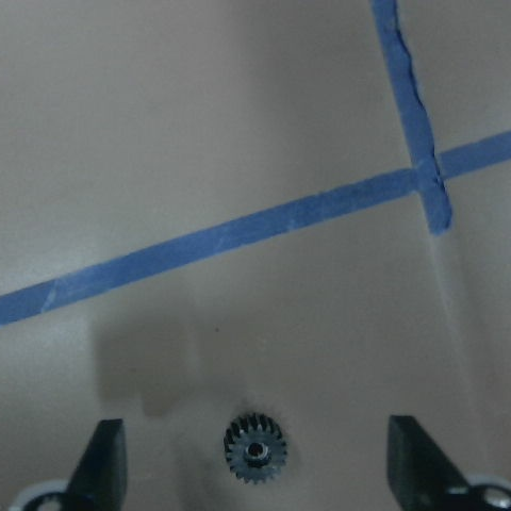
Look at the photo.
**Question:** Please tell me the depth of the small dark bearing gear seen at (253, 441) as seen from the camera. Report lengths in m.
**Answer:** Depth: 0.176 metres.

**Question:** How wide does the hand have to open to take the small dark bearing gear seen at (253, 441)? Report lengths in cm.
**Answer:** That'd be about 2.2 centimetres.

